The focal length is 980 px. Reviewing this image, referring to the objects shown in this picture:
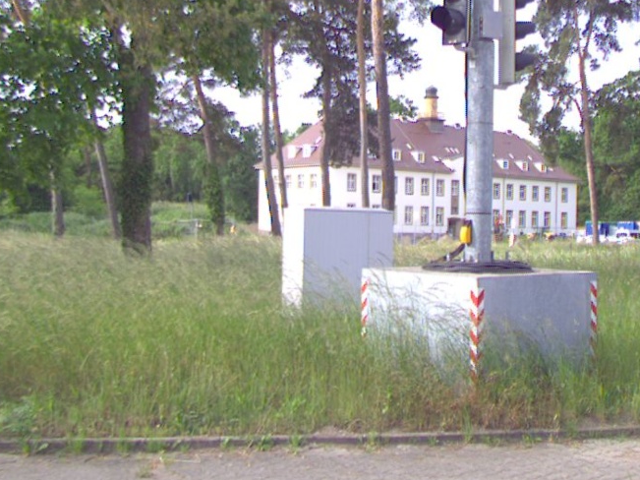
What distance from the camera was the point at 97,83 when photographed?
1819 cm

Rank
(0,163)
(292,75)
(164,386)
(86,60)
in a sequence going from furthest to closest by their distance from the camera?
(292,75)
(0,163)
(86,60)
(164,386)

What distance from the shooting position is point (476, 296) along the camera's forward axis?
724cm

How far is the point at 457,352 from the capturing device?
699cm

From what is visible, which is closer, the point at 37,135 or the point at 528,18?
the point at 528,18

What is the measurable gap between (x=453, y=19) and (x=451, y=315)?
240 centimetres

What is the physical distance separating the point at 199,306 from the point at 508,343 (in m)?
2.49

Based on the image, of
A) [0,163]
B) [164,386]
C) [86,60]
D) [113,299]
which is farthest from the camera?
[0,163]

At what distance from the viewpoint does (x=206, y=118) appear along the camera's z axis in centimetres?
5896

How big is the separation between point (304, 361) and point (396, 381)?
32.6 inches

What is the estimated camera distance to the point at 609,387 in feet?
24.5

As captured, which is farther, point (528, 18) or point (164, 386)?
point (528, 18)

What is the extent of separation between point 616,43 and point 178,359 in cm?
7153

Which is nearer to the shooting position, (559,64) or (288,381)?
(288,381)

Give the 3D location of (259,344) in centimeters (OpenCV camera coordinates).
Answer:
(-46, 76, 740)

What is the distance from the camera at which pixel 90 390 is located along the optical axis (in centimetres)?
688

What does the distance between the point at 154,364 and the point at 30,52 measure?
11.2m

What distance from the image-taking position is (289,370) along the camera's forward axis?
7296 millimetres

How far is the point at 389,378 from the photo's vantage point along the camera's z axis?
23.1 ft

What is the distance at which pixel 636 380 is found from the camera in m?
7.58

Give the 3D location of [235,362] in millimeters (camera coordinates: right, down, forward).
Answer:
(-632, 887, 7396)

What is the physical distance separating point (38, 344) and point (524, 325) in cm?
361

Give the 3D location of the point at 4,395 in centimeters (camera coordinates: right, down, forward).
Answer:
(-218, 104, 685)
